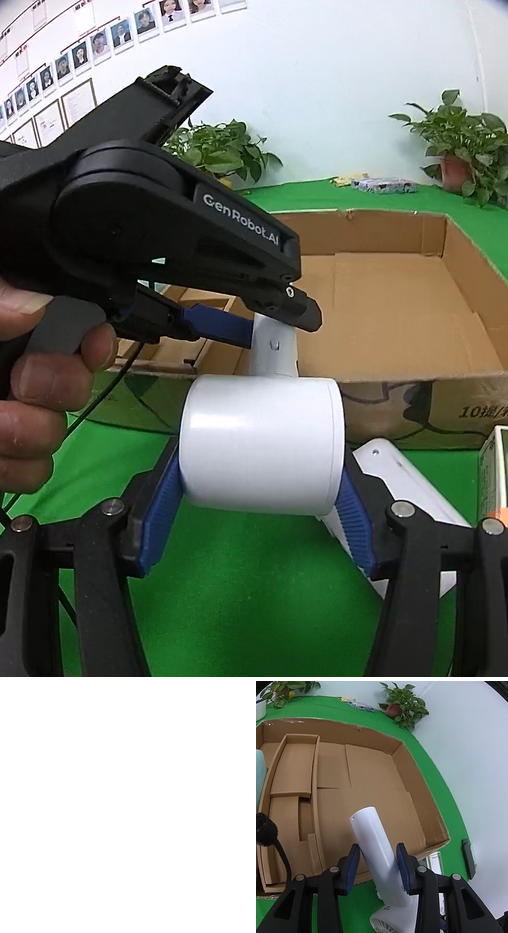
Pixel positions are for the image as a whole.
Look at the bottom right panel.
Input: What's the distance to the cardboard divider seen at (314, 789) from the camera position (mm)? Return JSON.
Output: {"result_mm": 148}
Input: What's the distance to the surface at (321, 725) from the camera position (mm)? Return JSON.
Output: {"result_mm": 233}
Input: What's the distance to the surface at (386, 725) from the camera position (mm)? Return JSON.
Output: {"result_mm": 634}
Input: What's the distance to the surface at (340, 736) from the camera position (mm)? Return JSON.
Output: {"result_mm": 287}
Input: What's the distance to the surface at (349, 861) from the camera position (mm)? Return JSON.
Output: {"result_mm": 89}
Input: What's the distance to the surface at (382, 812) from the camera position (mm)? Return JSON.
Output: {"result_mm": 268}
